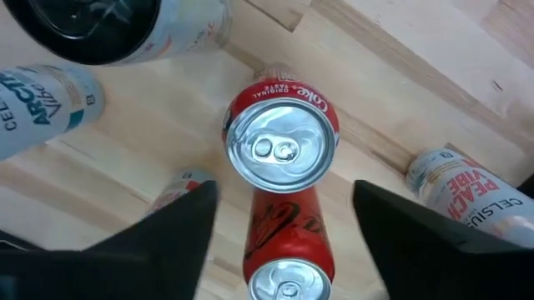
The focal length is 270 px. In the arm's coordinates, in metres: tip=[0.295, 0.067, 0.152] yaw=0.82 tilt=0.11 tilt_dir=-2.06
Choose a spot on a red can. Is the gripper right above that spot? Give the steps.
Red can: at (282, 150)
Going straight down, the gripper lands at: (293, 161)
Gap right in the picture ≈ -0.005 m
Gap up in the picture ≈ 0.006 m
Picture right, in the arm's axes = (cos(yaw), sin(yaw)) = (cos(0.82), sin(0.82)) = (0.682, 0.731)
Picture up, in the arm's axes = (-sin(yaw), cos(yaw)) = (-0.731, 0.682)
Move = gap right × picture right + gap up × picture up = -0.005 × (0.682, 0.731) + 0.006 × (-0.731, 0.682) = (-0.008, 0.000) m
New position = tip + move = (0.295, 0.067) + (-0.008, 0.000) = (0.287, 0.067) m
Distance to move = √((-0.008)² + 0.000²) = 0.008 m
Lined up (within 0.02 m)? 0.008 < 0.02, so yes
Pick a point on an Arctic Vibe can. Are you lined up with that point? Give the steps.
Arctic Vibe can: at (42, 108)
Going straight down, the gripper lands at: (293, 161)
Gap right in the picture ≈ -0.173 m
Gap up in the picture ≈ 0.012 m
Picture right, in the arm's axes = (cos(yaw), sin(yaw)) = (cos(0.82), sin(0.82)) = (0.682, 0.731)
Picture up, in the arm's axes = (-sin(yaw), cos(yaw)) = (-0.731, 0.682)
Move = gap right × picture right + gap up × picture up = -0.173 × (0.682, 0.731) + 0.012 × (-0.731, 0.682) = (-0.127, -0.118) m
New position = tip + move = (0.295, 0.067) + (-0.127, -0.118) = (0.168, -0.051) m
Distance to move = √((-0.127)² + (-0.118)²) = 0.173 m
Lined up (within 0.02 m)? 0.173 ≥ 0.02, so no
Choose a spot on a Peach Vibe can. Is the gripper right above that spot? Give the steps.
Peach Vibe can: at (459, 193)
Going straight down, the gripper lands at: (293, 161)
Gap right in the picture ≈ 0.126 m
Gap up in the picture ≈ -0.050 m
Picture right, in the arm's axes = (cos(yaw), sin(yaw)) = (cos(0.82), sin(0.82)) = (0.682, 0.731)
Picture up, in the arm's axes = (-sin(yaw), cos(yaw)) = (-0.731, 0.682)
Move = gap right × picture right + gap up × picture up = 0.126 × (0.682, 0.731) + (-0.050) × (-0.731, 0.682) = (0.122, 0.058) m
New position = tip + move = (0.295, 0.067) + (0.122, 0.058) = (0.417, 0.125) m
Distance to move = √(0.122² + 0.058²) = 0.135 m
Lined up (within 0.02 m)? 0.135 ≥ 0.02, so no
